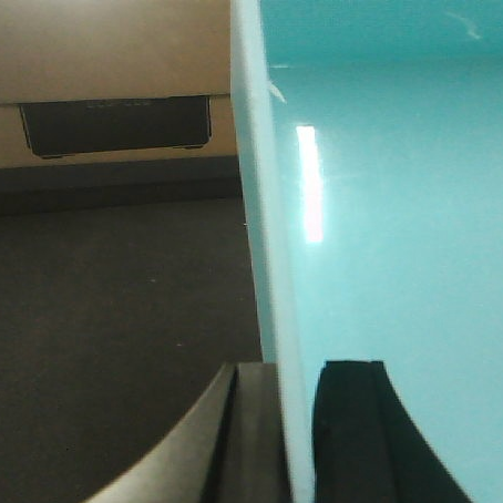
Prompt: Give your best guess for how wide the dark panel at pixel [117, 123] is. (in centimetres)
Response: 6.9

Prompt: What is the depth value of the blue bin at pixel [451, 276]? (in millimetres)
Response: 205

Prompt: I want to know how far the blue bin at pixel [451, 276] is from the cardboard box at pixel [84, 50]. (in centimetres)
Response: 63.9

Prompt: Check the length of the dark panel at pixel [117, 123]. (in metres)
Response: 0.243

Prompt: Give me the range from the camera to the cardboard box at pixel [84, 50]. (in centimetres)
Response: 69.5

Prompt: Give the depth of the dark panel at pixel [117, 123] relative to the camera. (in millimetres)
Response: 753

